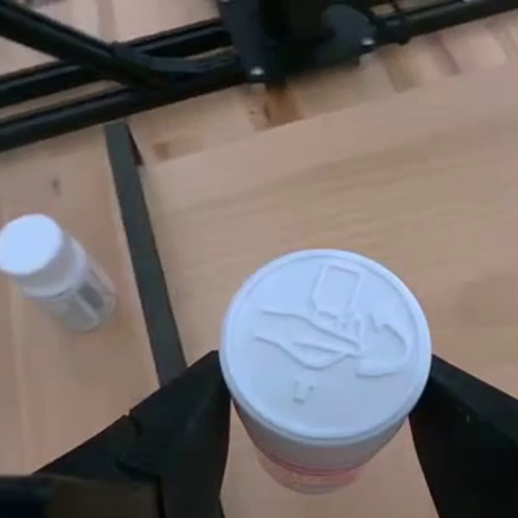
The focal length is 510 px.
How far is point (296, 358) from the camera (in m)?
0.09
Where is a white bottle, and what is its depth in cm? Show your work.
Pixel: (39, 255)
Opposite edges: (29, 297), (81, 246)
Size in the image = √((81 - 29)² + (297 - 246)²) = 73 px
True size ≈ 4.6 cm
Depth = focal length · true size / size in the image = 510 · 4.6 / 73 = 32.1 cm
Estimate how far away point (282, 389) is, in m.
0.09
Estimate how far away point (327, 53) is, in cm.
46.1
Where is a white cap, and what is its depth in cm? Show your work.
Pixel: (327, 341)
Opposite edges: (221, 349), (430, 349)
Size in the image = 430 - 221 = 209 px
True size ≈ 3.8 cm
Depth = focal length · true size / size in the image = 510 · 3.8 / 209 = 9.3 cm
